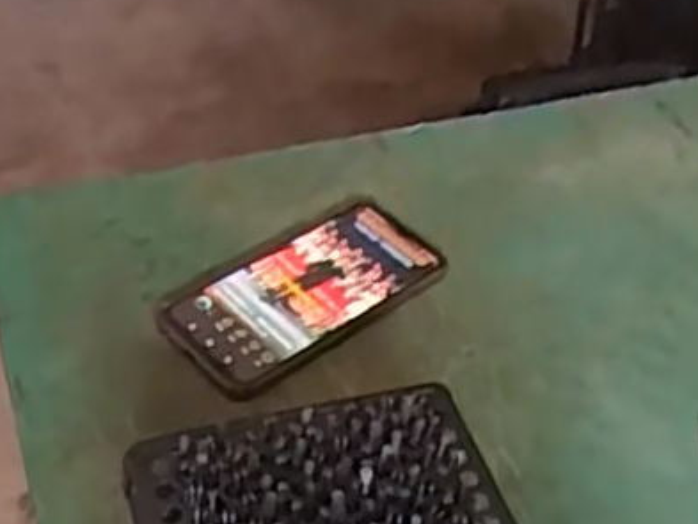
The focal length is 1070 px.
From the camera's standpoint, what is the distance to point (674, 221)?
2.264 ft

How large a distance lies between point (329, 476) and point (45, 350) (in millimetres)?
210

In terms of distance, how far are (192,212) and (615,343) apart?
26.3 cm

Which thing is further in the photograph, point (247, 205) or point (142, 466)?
point (247, 205)

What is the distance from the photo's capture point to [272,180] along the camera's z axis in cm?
67.7

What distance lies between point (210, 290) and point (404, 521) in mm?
217

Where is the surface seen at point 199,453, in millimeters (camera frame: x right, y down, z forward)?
(-60, 78, 431)

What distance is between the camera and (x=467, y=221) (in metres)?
0.663

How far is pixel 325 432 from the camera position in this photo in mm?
445

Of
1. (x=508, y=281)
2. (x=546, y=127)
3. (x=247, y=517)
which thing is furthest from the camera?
(x=546, y=127)

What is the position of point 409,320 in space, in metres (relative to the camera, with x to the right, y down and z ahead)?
(0.034, 0.033, 0.606)

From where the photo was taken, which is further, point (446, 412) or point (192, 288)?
point (192, 288)

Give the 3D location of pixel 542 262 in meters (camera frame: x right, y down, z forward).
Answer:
(0.116, 0.000, 0.643)

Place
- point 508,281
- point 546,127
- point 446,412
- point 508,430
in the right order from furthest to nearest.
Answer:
point 546,127
point 508,281
point 508,430
point 446,412

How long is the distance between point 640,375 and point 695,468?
2.48 inches

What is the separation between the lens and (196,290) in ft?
1.975

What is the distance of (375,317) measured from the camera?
0.604m

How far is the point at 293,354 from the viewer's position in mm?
569

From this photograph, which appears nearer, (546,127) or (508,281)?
(508,281)

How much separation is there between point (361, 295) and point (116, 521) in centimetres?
19.5

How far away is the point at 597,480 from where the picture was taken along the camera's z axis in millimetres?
544

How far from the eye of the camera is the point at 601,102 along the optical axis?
2.571 feet

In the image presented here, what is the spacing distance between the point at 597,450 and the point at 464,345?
0.298 feet
